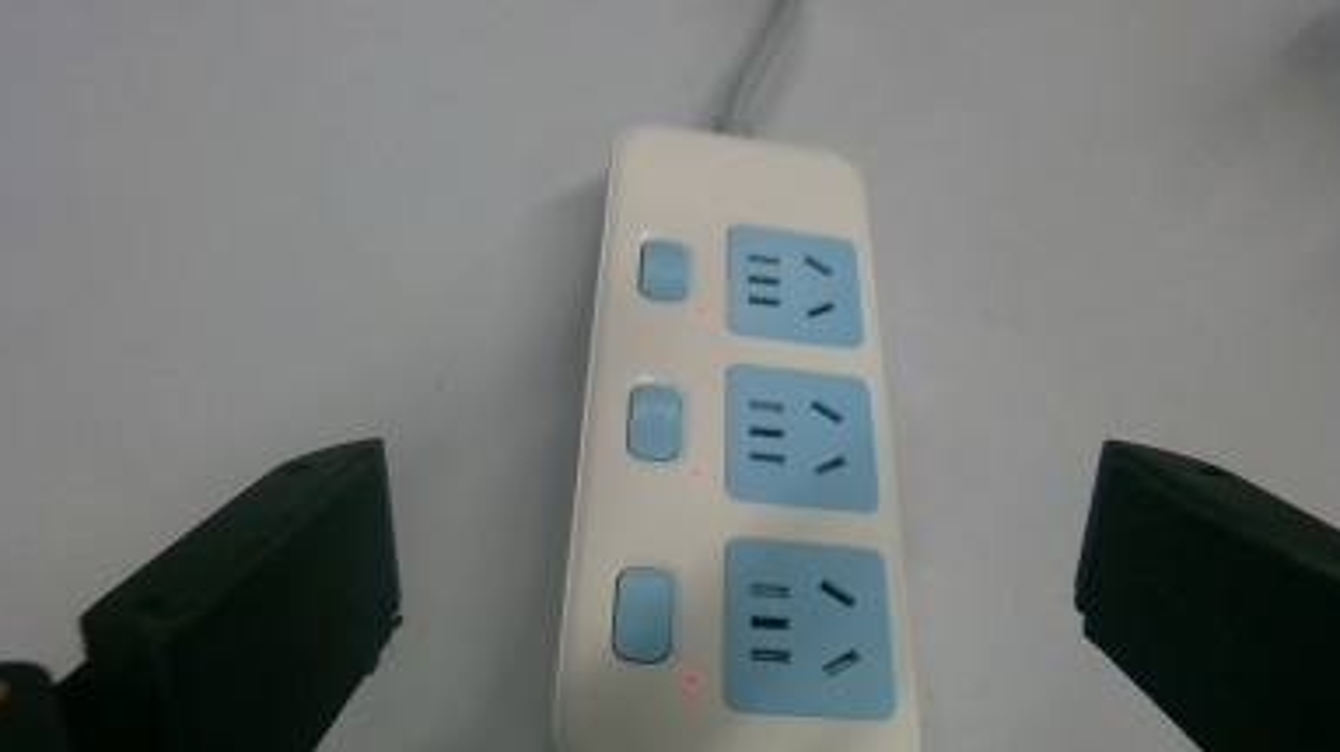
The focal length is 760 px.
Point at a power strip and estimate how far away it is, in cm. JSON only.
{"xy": [736, 683], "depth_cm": 14.6}
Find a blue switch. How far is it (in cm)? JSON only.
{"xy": [645, 585], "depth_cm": 15.2}
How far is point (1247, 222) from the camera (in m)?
0.271
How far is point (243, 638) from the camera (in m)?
0.065
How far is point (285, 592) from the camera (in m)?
0.070
